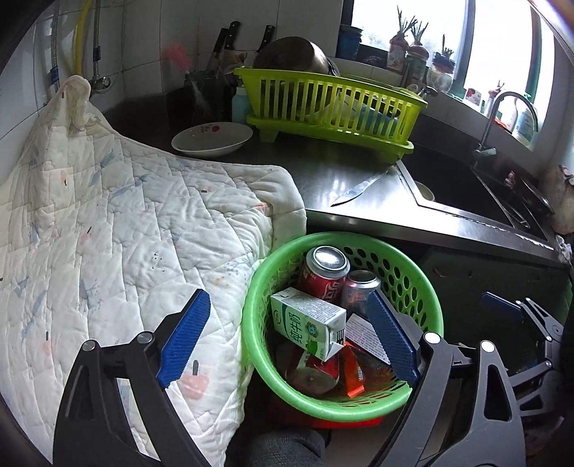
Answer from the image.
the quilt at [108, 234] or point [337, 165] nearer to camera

the quilt at [108, 234]

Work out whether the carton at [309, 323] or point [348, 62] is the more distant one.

point [348, 62]

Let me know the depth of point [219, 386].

15.6cm

